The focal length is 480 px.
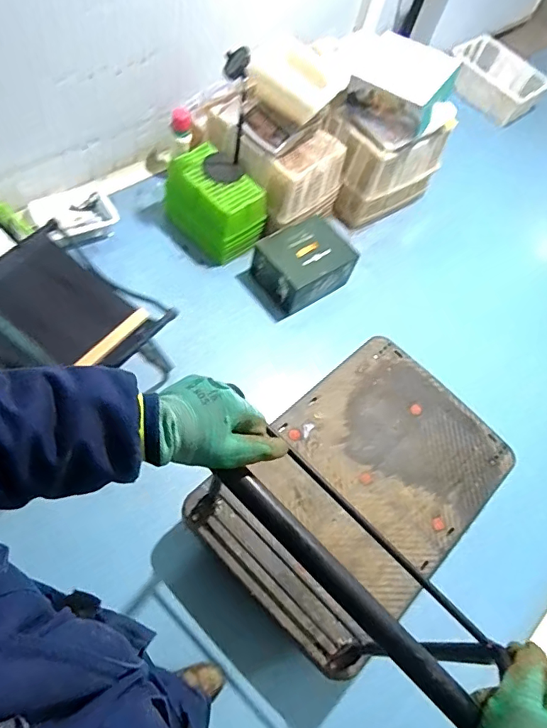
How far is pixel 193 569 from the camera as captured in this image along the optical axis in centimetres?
115.9

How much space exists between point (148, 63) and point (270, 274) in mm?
737

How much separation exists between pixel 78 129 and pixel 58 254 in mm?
513

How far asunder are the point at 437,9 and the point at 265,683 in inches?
103.83

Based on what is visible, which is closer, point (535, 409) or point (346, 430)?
point (346, 430)

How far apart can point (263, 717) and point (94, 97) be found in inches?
70.83

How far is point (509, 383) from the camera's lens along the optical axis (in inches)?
74.08

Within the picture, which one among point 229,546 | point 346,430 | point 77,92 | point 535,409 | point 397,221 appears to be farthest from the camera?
point 397,221

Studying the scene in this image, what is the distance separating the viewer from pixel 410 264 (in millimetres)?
2029

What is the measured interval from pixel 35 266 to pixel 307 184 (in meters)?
0.928

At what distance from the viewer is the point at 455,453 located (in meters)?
1.342

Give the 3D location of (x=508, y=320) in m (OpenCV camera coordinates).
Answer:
(0.976, -0.164, 2.046)

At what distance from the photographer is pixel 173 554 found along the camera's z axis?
47.15 inches

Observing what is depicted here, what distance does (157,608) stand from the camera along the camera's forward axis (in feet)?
3.704

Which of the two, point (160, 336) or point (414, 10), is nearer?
point (160, 336)

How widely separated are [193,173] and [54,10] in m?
0.514

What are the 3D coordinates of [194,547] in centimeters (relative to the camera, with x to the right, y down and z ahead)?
(-20.7, 48.8, 120.3)

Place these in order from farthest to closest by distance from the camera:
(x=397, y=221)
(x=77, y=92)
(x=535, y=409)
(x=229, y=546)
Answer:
1. (x=397, y=221)
2. (x=535, y=409)
3. (x=77, y=92)
4. (x=229, y=546)

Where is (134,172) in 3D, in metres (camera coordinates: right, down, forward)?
(-0.513, -0.688, 1.869)

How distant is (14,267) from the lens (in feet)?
4.160

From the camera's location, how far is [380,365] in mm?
1445

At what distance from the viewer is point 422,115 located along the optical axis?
169.0 centimetres

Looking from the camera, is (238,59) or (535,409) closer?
(238,59)
